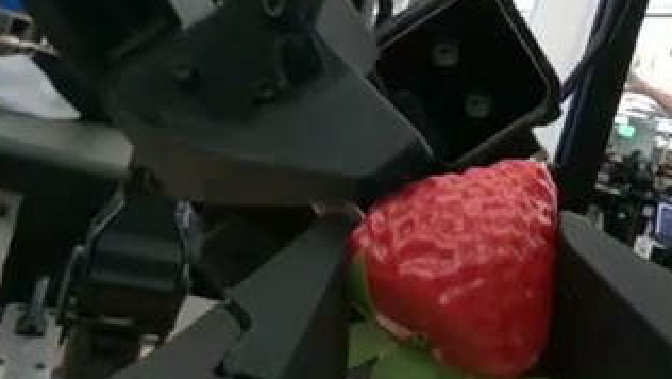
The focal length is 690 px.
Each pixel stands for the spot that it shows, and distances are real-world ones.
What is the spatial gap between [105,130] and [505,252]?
99.3 cm

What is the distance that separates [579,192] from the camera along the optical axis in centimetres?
61.0

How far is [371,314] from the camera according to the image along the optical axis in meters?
0.10

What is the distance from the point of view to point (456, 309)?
89mm

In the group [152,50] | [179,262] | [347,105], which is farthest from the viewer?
[179,262]

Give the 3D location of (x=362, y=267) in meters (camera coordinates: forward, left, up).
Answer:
(0.093, -0.004, -0.010)

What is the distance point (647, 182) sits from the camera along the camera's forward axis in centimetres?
402.4

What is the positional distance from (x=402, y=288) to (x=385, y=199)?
16 millimetres

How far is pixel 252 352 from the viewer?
66mm

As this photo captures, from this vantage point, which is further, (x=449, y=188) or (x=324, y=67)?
(x=324, y=67)

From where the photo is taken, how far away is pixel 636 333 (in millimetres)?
71

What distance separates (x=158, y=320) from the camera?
54.3cm

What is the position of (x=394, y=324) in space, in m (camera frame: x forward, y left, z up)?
(0.094, -0.008, -0.018)

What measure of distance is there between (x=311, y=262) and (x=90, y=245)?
0.45 m

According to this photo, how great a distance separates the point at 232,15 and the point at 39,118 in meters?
0.91

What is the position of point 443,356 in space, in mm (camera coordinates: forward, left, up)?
(93, -14, -22)

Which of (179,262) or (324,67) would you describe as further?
(179,262)

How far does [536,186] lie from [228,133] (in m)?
0.06

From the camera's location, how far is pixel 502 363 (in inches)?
3.65

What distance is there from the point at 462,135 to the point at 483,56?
25mm

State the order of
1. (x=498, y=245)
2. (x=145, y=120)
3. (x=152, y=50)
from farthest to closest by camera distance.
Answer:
(x=152, y=50) → (x=145, y=120) → (x=498, y=245)

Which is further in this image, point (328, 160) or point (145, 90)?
point (145, 90)

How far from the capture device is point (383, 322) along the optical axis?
95 millimetres
